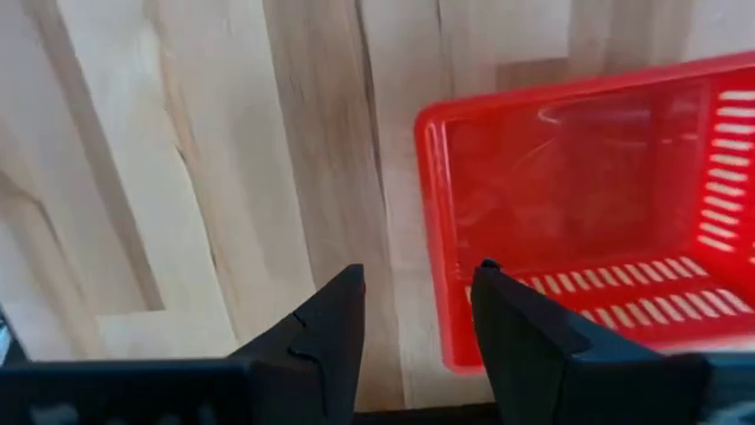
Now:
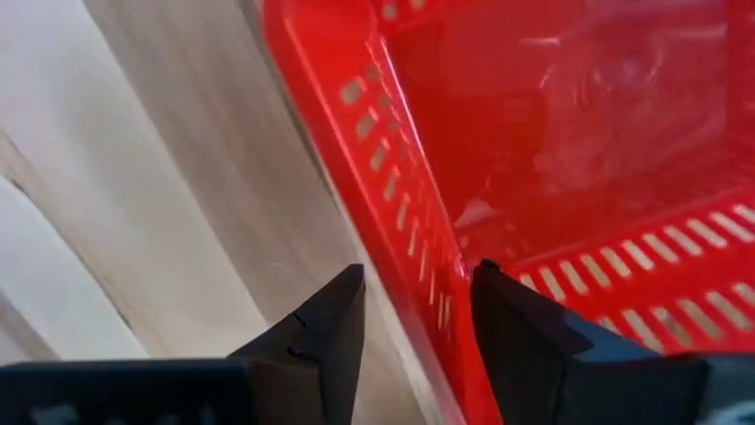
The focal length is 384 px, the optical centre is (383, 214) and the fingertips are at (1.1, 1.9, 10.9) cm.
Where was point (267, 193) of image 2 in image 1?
[343, 192]
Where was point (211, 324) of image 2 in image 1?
[277, 279]
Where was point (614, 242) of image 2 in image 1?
[568, 270]
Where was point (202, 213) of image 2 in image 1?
[296, 198]
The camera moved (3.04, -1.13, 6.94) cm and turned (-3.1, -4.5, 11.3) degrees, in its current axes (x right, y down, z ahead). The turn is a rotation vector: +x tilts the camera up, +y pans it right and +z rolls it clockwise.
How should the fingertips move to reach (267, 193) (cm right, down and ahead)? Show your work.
Same point in image 1: (343, 192)
Lens distortion: small
Without the rotation = (343, 192) rotated by (3.1, 4.5, -11.3) degrees = (367, 177)
Disparity in x = 367 - 267 = 100 px
Pixels from centre = 367 - 383 = -16 px
Depth = (focal length * move right - pixels from centre * move ahead) / disparity = (384 * 3.04 - (-16) * 6.94) / 100 = (1167.36 - (-111.04)) / 100 = 1278.4 / 100 = 12.8 cm
Right of the camera = (x - centre x) * depth / focal length = (267 - 383) * 12.8 / 384 = -3.9 cm
Down from the camera = (y - centre y) * depth / focal length = (193 - 214) * 12.8 / 384 = -0.7 cm
From the fingertips = (right, down, depth) - fingertips = (-3.9, -0.7, 12.8) - (1.1, 1.9, 10.9) = (-5.0, -2.6, 1.9) cm
If I closed now, would that point be between the fingertips? no
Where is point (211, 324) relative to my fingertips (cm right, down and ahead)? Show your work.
Same point in image 1: (277, 279)
Lens distortion: small
Without the rotation = (277, 279) rotated by (3.1, 4.5, -11.3) degrees = (322, 273)
Disparity in x = 322 - 211 = 111 px
Pixels from centre = 322 - 383 = -61 px
Depth = (focal length * move right - pixels from centre * move ahead) / disparity = (384 * 3.04 - (-61) * 6.94) / 111 = (1167.36 - (-423.34)) / 111 = 1590.7 / 111 = 14.3 cm
Right of the camera = (x - centre x) * depth / focal length = (211 - 383) * 14.3 / 384 = -6.4 cm
Down from the camera = (y - centre y) * depth / focal length = (324 - 214) * 14.3 / 384 = 4.1 cm
From the fingertips = (right, down, depth) - fingertips = (-6.4, 4.1, 14.3) - (1.1, 1.9, 10.9) = (-7.5, 2.2, 3.4) cm
If I closed now, would that point be between the fingertips? no
